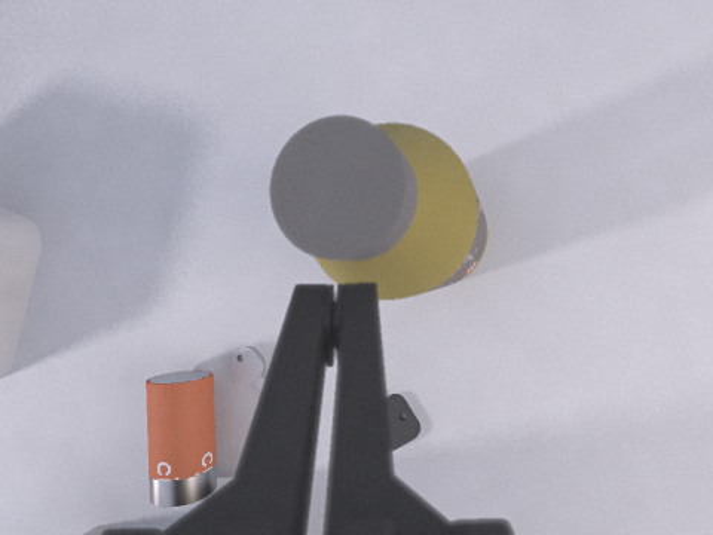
| camera-to-spot at column 107, row 348 distance | 11 inches |
| camera-to-spot at column 27, row 436 distance | 12 inches |
| camera-to-bottle at column 373, row 204 distance | 4 inches |
| camera-to-key at column 248, row 366 distance | 10 inches |
| camera-to-spot at column 568, row 504 distance | 8 inches |
| camera-to-battery at column 181, row 437 distance | 9 inches |
| depth of the spot at column 476, row 5 | 8 inches |
